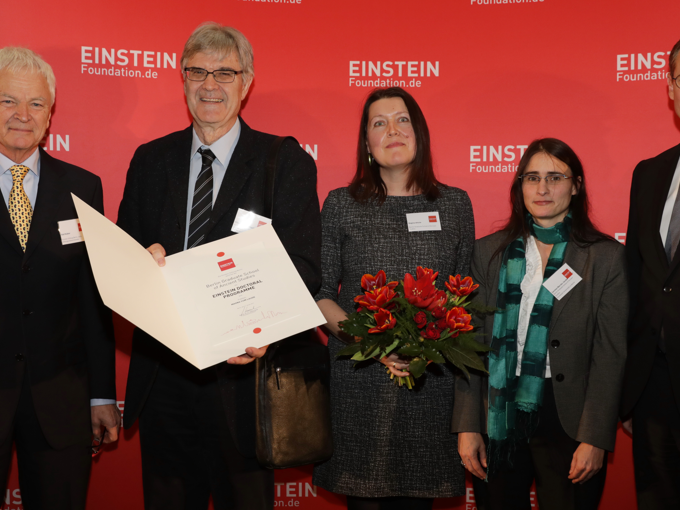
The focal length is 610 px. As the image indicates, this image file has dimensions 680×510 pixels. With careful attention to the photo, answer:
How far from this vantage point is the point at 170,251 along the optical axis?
7.51ft

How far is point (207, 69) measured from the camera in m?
2.39

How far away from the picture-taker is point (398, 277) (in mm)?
2484

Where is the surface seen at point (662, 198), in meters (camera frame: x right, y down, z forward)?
(1.26, -0.22, 2.37)

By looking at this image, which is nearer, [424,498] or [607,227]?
[424,498]

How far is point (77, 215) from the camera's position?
232cm

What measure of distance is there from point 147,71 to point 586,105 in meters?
2.30

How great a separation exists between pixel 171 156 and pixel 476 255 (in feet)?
4.28

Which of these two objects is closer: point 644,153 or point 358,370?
point 358,370

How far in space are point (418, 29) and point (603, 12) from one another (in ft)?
3.17

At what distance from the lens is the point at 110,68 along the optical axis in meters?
3.16

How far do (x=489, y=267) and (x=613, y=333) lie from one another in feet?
1.74

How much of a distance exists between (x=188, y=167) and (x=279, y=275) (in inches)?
26.8

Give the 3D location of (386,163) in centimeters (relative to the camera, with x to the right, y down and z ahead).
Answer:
(20, -38, 258)

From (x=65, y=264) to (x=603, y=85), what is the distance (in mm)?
2725

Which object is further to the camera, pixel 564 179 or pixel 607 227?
pixel 607 227

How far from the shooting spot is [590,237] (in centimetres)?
240

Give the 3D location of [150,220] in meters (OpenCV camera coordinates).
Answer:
(-0.73, -0.13, 2.38)

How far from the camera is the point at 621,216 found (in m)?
3.23

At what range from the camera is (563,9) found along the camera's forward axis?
10.6ft

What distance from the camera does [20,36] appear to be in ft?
10.0
